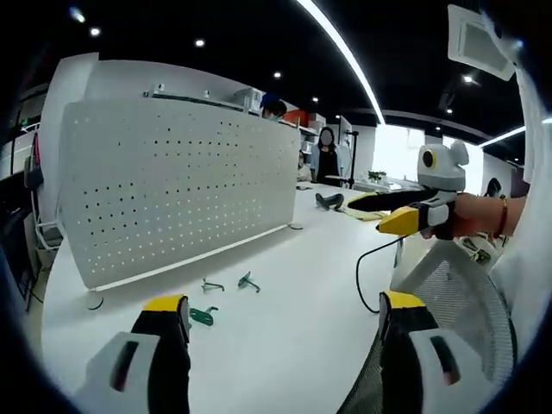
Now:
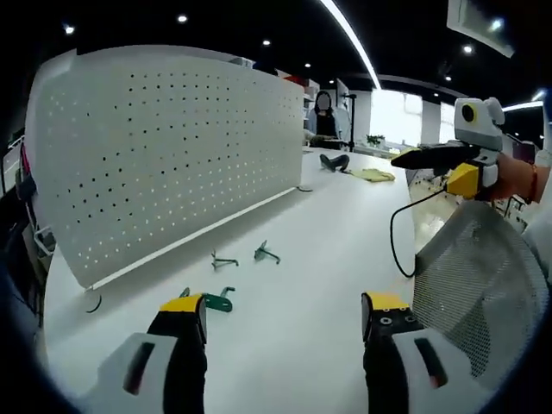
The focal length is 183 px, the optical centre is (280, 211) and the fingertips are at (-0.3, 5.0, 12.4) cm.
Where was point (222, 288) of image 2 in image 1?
[207, 307]
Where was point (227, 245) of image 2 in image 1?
[216, 272]
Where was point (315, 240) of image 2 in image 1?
[294, 275]
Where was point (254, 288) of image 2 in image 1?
[235, 310]
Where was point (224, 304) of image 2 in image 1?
[207, 319]
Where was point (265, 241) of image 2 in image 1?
[249, 272]
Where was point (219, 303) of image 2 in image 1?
[203, 317]
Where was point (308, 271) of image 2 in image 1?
[282, 301]
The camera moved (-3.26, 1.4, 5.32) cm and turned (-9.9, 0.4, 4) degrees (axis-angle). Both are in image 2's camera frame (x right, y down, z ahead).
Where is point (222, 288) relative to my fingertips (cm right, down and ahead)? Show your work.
Match in image 1: (207, 307)
Lens distortion: too large to triangulate
Depth by eye ≈ 24.4 cm
Right of the camera ≈ -8.6 cm
Down from the camera ≈ 11.5 cm
From the fingertips = (right, down, depth) - fingertips = (-8.6, 11.5, 24.4) - (-0.3, 5.0, 12.4) = (-8.3, 6.5, 12.0) cm
Would the fingertips close on that exact spot? no
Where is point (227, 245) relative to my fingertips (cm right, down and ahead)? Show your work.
Match in image 1: (216, 272)
Lens distortion: small
Corrected for the turn = (216, 272) rotated by (9.9, -0.4, -4) degrees = (220, 243)
Shift in x = 220 - 227 = -7 px, too small to triangulate
Depth by eye ≈ 34.3 cm
Right of the camera ≈ -10.4 cm
Down from the camera ≈ 6.7 cm
From the fingertips = (right, down, depth) - fingertips = (-10.4, 6.7, 34.3) - (-0.3, 5.0, 12.4) = (-10.1, 1.7, 21.9) cm
Would the fingertips close on that exact spot? no
